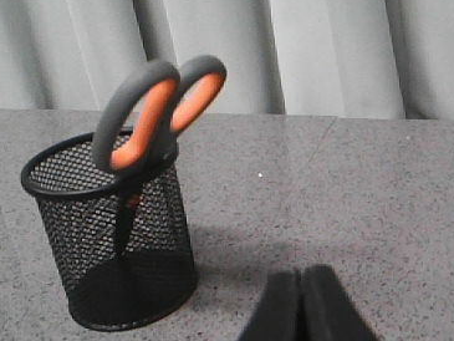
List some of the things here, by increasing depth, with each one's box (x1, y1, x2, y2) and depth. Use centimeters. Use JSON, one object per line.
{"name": "gray and orange scissors", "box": [92, 56, 226, 258], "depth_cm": 30.2}
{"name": "black mesh pen holder", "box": [21, 133, 198, 331], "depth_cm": 34.6}

